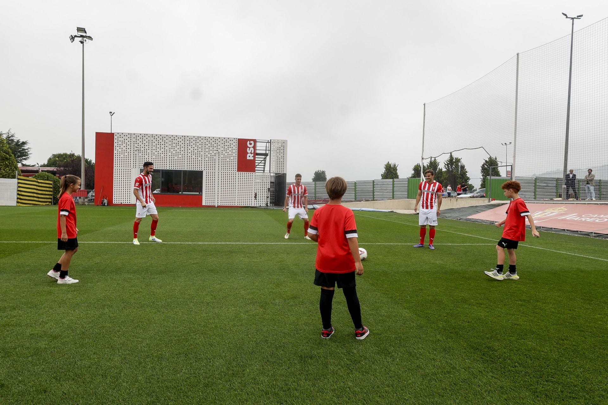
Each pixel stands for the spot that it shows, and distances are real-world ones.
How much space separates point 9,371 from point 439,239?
993 centimetres

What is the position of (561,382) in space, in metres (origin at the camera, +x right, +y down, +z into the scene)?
(1.77, 1.24, 2.53)

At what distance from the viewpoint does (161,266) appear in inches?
243

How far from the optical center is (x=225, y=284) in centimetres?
505

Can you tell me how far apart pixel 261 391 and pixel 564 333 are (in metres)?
2.88

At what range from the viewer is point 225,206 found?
30.6 metres

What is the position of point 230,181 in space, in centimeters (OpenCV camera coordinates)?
(-617, -177, 3089)

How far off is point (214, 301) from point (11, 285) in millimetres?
2769

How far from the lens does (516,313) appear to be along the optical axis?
3.97m

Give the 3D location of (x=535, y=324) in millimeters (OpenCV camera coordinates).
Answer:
(2291, 1204, 3645)

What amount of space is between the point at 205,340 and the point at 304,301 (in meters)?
1.45

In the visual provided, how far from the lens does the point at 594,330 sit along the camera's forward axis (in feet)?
11.5

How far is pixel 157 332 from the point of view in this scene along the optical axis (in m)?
3.31

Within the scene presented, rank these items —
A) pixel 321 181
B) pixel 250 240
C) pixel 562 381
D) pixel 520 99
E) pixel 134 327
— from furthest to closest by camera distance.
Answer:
1. pixel 321 181
2. pixel 520 99
3. pixel 250 240
4. pixel 134 327
5. pixel 562 381

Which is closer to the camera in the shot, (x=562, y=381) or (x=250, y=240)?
(x=562, y=381)

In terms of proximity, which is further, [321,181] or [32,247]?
[321,181]

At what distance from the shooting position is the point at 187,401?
2.25m

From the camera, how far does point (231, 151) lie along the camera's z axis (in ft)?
101

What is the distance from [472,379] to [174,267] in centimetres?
489

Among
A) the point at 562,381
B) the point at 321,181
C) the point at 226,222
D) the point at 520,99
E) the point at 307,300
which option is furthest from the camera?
the point at 321,181

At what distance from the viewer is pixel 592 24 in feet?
50.8

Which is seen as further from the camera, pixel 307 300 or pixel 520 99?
pixel 520 99

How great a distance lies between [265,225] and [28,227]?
24.5ft
